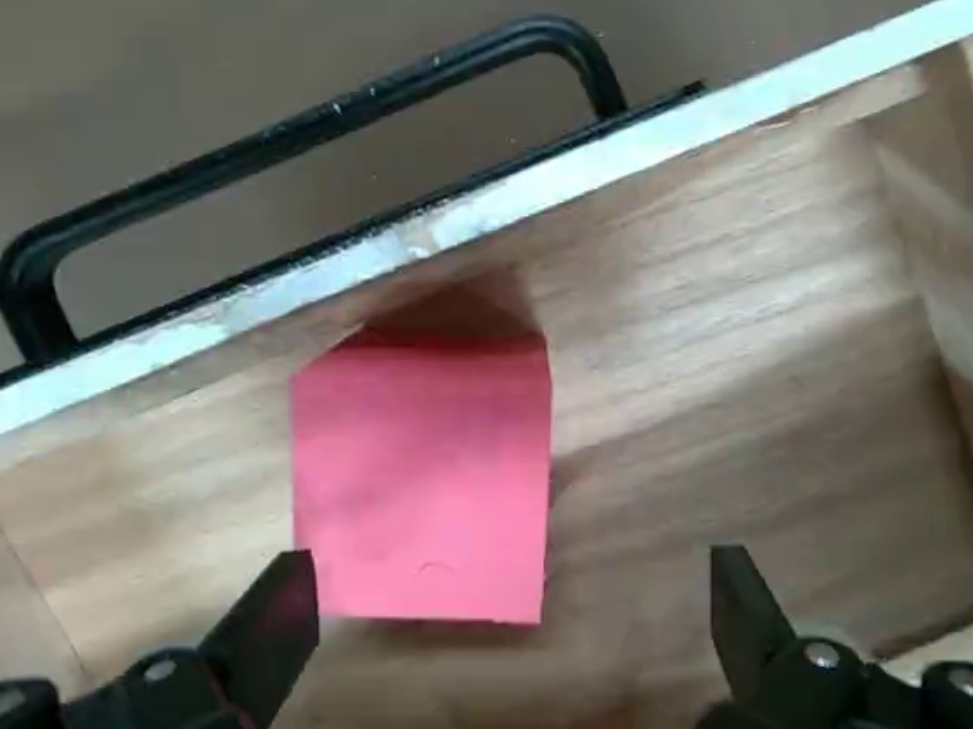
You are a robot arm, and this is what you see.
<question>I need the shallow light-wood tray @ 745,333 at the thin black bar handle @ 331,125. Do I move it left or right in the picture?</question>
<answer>Left</answer>
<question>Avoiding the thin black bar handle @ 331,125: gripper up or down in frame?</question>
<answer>Down</answer>
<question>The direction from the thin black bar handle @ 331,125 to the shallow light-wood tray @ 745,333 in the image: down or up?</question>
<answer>Down</answer>
